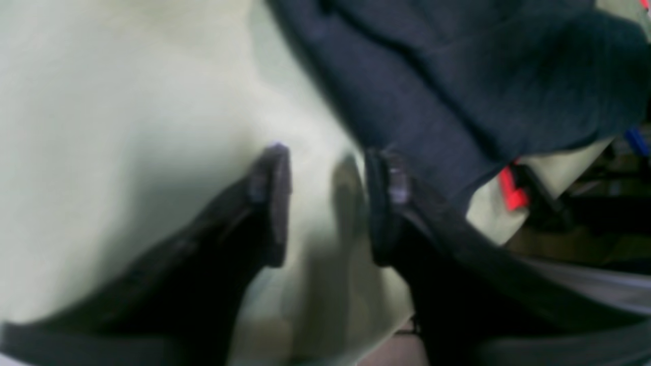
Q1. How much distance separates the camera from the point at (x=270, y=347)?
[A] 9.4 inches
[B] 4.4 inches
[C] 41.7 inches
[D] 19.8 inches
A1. B

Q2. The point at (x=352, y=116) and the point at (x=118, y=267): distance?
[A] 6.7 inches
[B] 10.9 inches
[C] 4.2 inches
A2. C

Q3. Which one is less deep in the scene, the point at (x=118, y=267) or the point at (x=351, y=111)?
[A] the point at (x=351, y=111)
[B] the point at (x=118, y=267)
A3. B

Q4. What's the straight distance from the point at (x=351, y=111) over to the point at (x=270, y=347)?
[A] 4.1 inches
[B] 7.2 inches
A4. A

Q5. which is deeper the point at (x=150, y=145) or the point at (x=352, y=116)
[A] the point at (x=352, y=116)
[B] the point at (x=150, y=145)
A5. A

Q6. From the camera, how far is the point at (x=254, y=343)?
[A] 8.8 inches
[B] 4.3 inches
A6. B

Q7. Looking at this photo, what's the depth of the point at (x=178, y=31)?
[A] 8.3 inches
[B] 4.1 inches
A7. B

